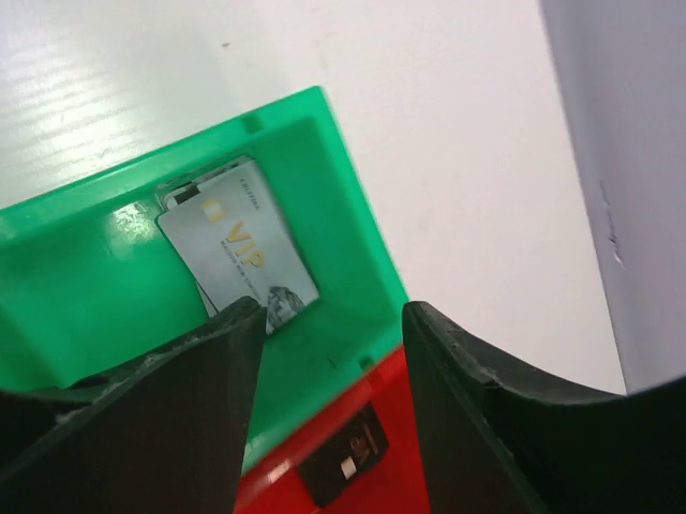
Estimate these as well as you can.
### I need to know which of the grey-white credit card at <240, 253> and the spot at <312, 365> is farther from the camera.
the grey-white credit card at <240, 253>

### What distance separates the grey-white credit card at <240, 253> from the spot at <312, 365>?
approximately 7.2 centimetres

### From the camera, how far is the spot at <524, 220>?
approximately 36.7 centimetres

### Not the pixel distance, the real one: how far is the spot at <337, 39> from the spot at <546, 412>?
approximately 26.3 centimetres

